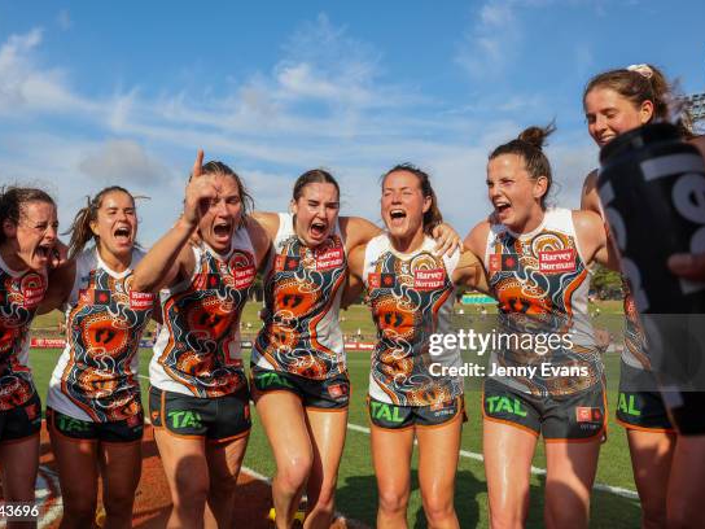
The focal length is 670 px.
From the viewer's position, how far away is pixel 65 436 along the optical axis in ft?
15.2

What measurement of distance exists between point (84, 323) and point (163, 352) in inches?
23.4

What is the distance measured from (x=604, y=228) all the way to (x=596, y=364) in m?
0.88

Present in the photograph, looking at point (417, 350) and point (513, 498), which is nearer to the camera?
point (513, 498)

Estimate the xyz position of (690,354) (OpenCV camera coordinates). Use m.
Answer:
(1.08, 0.29, 2.17)

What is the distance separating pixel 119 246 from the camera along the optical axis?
4.80 metres

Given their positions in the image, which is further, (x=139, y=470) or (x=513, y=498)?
(x=139, y=470)

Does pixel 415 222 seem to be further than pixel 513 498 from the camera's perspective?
Yes

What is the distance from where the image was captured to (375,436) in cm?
475

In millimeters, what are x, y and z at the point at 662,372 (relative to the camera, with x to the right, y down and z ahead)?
(1014, 354, 2209)

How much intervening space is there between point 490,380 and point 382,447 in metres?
0.89

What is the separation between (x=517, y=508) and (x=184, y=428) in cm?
219

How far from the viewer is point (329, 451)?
482 centimetres

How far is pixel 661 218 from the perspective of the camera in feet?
6.48

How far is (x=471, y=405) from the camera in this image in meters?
13.6

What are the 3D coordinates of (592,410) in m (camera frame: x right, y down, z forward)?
(1.48, 0.90, 4.17)

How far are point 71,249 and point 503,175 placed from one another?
10.4 feet

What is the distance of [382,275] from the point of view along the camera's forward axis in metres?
4.90

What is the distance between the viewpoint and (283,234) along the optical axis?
16.7ft

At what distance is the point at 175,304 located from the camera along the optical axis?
4607 mm

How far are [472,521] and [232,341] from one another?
2.89 metres
